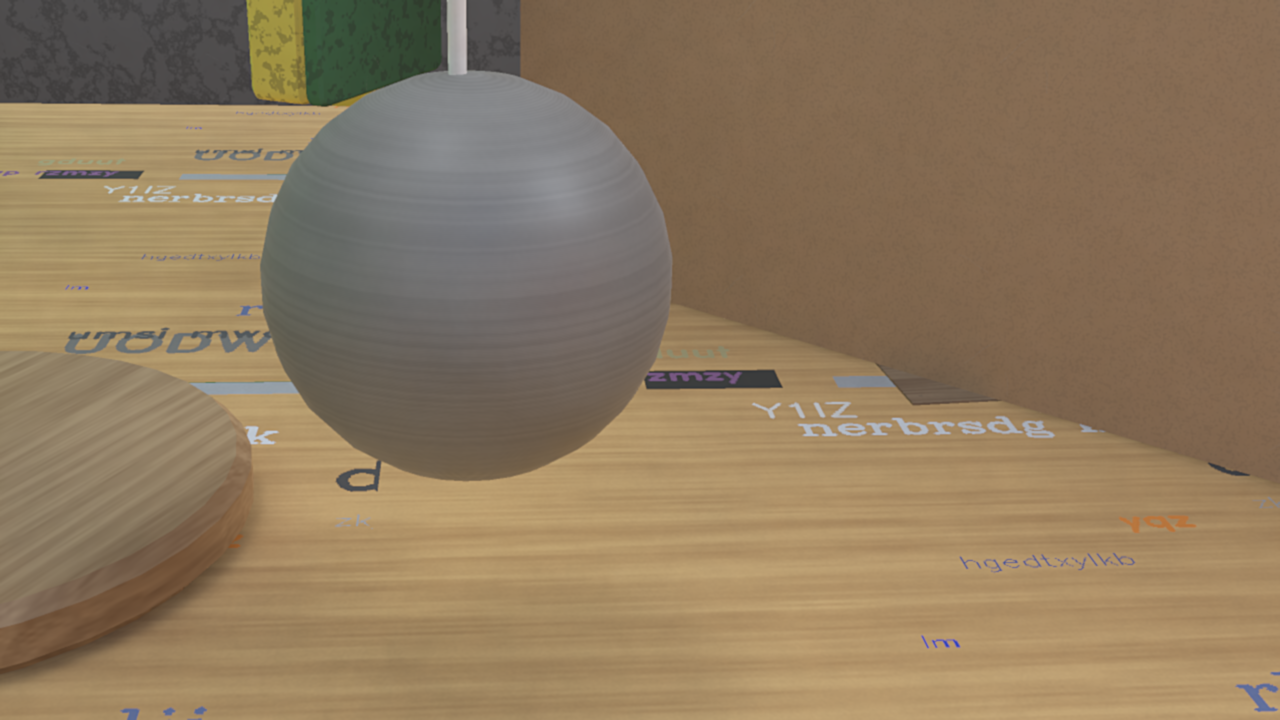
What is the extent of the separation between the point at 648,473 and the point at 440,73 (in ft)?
0.46

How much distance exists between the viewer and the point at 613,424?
38.1 cm

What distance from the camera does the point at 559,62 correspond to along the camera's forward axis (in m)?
0.47

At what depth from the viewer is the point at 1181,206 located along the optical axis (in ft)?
1.17

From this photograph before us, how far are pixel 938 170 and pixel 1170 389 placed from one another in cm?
8.0

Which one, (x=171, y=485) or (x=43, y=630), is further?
(x=171, y=485)

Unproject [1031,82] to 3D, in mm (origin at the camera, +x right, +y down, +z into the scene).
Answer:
(96, -68, 371)

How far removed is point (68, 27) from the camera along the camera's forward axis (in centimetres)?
412.1

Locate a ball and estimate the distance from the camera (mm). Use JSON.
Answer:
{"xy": [466, 275], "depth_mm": 216}

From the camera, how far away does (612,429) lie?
37.8cm

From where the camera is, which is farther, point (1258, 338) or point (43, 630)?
point (1258, 338)

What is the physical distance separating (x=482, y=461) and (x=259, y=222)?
1.055 feet

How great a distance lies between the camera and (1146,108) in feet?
1.16

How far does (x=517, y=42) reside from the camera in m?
3.82

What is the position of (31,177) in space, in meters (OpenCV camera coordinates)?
(-0.230, -0.069, 0.574)

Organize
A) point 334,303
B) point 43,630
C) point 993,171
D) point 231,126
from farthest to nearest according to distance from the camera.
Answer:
point 231,126
point 993,171
point 43,630
point 334,303

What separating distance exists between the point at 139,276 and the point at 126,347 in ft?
0.20

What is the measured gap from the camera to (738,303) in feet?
1.47
